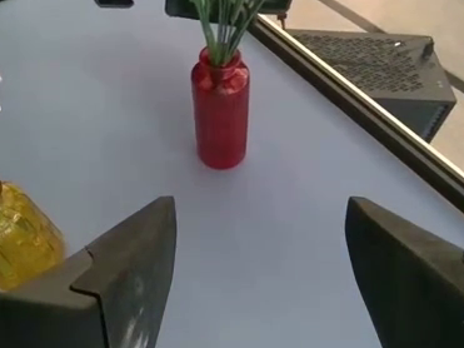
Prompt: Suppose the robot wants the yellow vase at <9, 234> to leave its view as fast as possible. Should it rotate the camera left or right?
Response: right

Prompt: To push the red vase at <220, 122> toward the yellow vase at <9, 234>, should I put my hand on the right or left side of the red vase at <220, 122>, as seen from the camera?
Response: right

